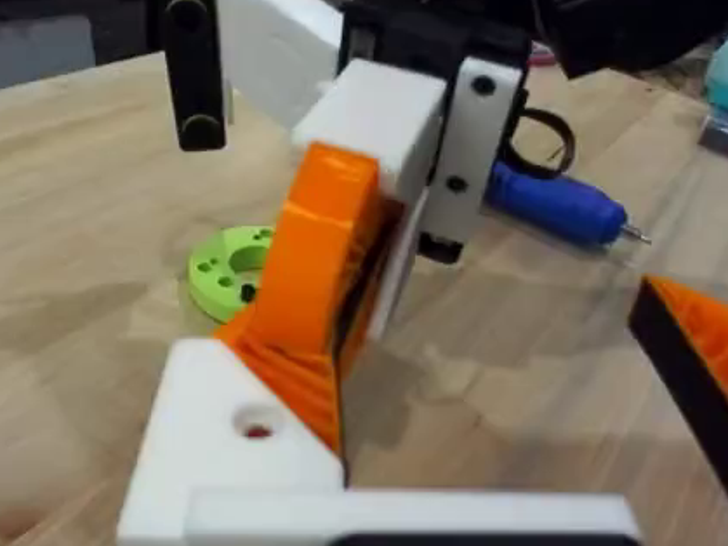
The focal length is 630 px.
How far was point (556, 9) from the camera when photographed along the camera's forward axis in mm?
273

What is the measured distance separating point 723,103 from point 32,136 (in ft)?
2.433

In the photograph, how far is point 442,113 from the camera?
20.2 centimetres

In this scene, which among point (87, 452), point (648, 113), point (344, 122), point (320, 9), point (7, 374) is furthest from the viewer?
point (648, 113)

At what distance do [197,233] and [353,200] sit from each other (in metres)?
0.347

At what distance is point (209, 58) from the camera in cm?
29.0

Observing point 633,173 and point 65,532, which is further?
point 633,173

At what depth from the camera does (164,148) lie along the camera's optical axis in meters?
0.545

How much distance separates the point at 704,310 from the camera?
0.153m

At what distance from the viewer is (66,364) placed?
347 mm

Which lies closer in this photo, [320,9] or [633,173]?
[320,9]

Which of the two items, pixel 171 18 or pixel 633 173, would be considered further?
pixel 633 173

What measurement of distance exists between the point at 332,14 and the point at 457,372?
0.232 metres

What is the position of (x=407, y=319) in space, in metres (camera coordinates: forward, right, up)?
(0.426, 0.029, -0.031)

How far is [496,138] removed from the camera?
0.207m

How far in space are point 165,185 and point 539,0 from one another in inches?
12.89

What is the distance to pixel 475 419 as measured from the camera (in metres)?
0.369

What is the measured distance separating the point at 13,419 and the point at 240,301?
5.32 inches

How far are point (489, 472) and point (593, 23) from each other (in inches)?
8.92

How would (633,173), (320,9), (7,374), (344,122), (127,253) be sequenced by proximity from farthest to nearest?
(633,173) > (127,253) > (7,374) > (320,9) > (344,122)

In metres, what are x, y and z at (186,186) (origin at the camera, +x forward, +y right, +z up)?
(0.505, -0.143, 0.069)

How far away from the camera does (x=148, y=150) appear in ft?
1.773

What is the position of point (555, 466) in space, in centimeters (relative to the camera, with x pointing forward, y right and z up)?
(35.4, 10.5, -10.7)
